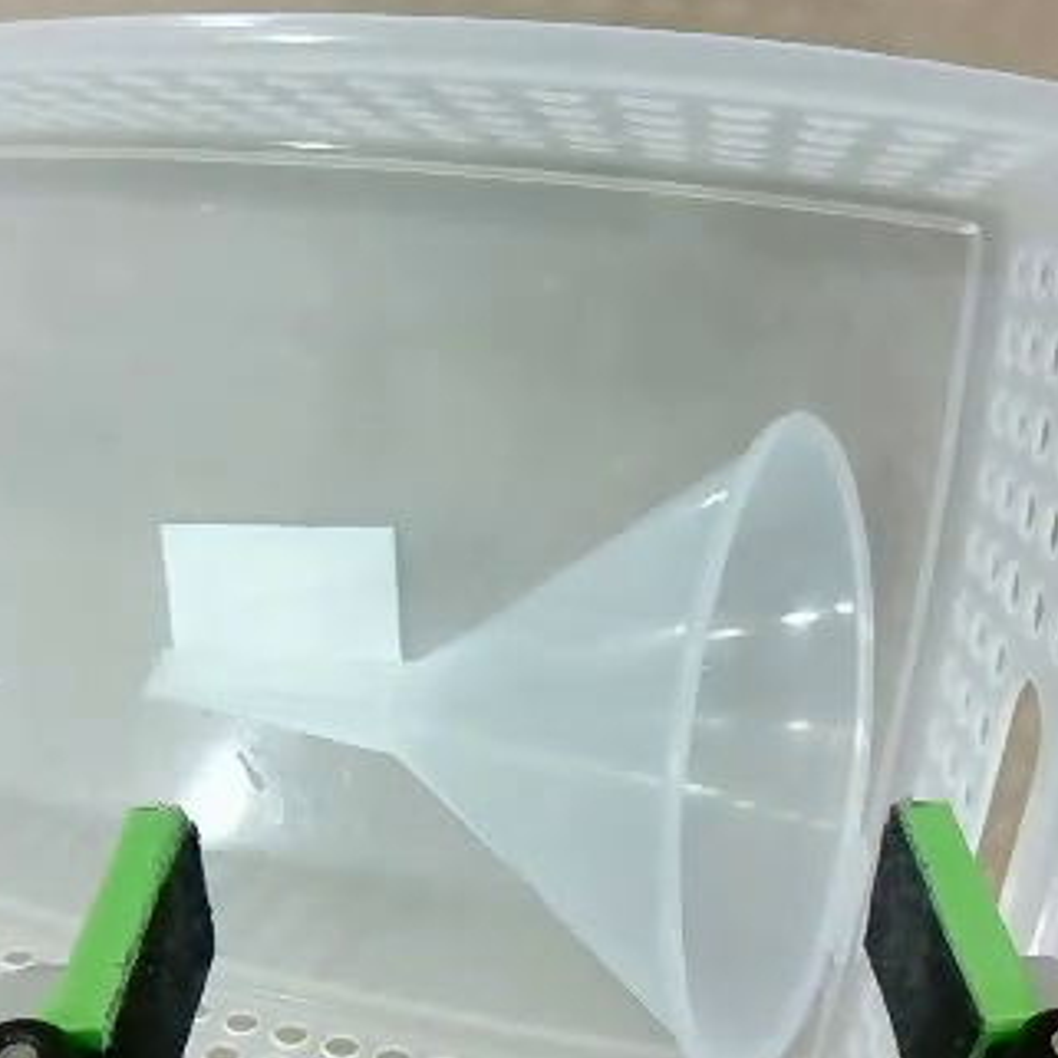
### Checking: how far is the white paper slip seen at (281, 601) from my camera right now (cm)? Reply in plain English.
The camera sees the white paper slip seen at (281, 601) at a depth of 24.1 cm.

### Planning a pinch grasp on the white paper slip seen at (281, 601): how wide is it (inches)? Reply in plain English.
The white paper slip seen at (281, 601) measures 1.1 in across.

